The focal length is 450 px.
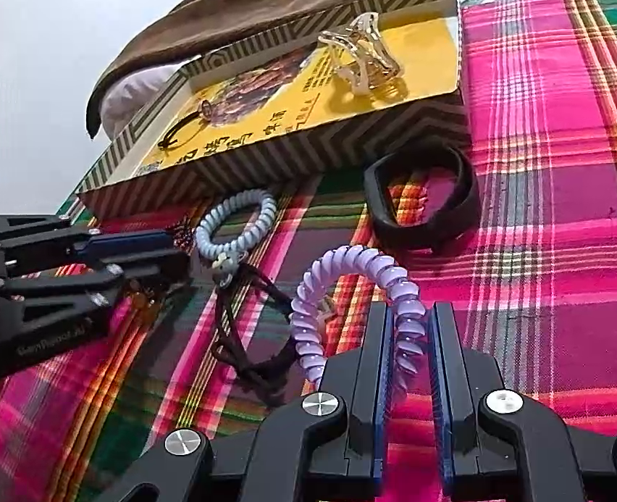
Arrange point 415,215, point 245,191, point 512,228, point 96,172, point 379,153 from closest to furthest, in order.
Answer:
1. point 512,228
2. point 415,215
3. point 379,153
4. point 245,191
5. point 96,172

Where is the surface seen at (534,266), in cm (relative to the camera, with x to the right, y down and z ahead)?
(8.9, 0.8, 16.2)

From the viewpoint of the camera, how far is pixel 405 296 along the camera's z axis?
122 mm

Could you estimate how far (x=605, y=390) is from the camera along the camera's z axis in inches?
4.61

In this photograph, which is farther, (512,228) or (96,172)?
(96,172)

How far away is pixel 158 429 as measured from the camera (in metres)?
0.193

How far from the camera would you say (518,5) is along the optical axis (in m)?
0.326

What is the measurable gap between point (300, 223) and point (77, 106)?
1.548m

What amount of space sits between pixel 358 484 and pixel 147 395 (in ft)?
0.574

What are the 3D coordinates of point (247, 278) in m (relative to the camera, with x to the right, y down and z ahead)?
(-0.033, 0.015, 0.235)

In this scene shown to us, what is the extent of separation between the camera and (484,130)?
231 mm

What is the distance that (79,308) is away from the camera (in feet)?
0.550

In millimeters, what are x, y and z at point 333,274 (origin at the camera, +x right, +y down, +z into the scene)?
(8, 7, 144)

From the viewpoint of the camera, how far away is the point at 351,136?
0.238 meters

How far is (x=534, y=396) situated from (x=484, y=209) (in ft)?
0.310

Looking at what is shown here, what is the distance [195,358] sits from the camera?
0.701 ft

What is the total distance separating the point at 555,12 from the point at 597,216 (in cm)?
24.1

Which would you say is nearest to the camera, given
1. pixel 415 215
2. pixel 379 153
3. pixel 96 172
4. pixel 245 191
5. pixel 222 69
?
pixel 415 215

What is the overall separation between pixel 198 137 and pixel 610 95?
329 mm

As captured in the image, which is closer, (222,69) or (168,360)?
(168,360)

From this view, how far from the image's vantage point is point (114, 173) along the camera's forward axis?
0.394m

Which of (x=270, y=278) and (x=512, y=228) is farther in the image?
(x=270, y=278)

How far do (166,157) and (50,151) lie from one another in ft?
4.156
